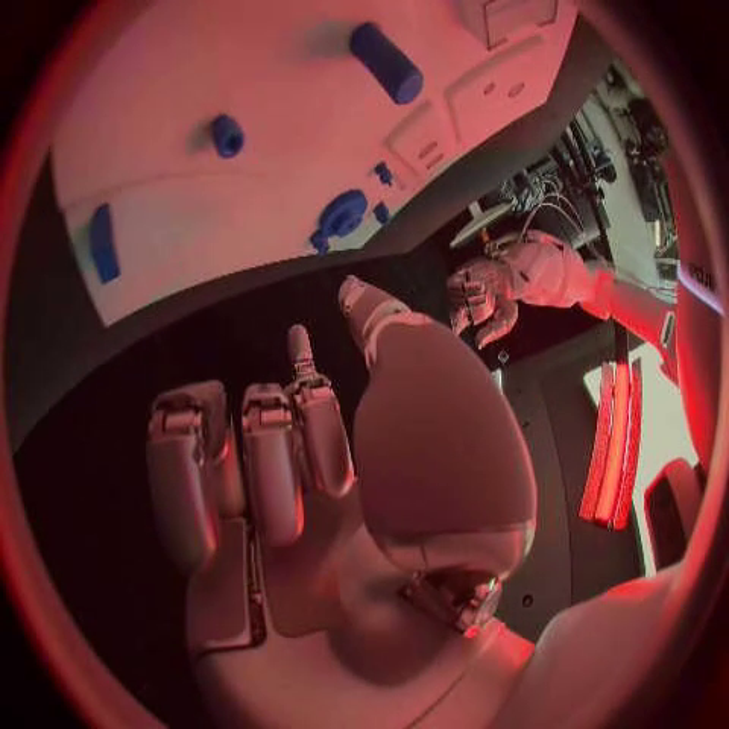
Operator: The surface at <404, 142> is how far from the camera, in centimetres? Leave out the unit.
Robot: 14.2
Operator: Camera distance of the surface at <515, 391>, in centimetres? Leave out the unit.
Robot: 216.3
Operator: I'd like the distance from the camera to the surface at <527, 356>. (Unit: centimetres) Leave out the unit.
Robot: 236.6
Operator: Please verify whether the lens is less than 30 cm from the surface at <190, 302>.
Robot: Yep.
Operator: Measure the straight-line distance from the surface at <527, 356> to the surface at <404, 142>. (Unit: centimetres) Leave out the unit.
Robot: 328.7
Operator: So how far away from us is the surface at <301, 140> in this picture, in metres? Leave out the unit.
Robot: 0.097
